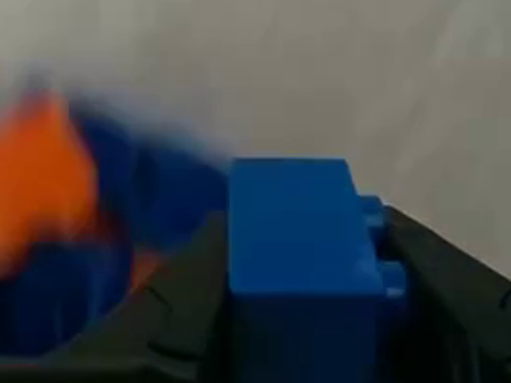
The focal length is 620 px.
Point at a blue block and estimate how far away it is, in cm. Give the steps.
Pixel: (297, 284)
Opposite edges: (232, 308), (381, 308)
Span in pixels = 381 - 232 = 149 px
Real span: about 1.8 cm
Depth = focal length * real span / span in pixels = 620 * 1.8 / 149 = 7.5 cm
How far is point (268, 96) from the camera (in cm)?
21.5
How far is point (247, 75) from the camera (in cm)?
21.1
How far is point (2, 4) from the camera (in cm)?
18.4
